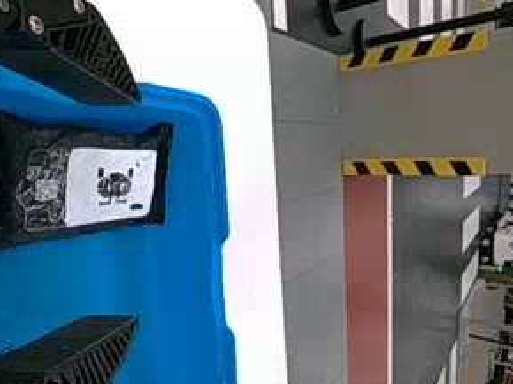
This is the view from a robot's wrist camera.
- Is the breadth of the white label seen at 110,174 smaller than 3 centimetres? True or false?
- False
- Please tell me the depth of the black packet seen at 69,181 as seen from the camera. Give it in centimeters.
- 25.4 centimetres
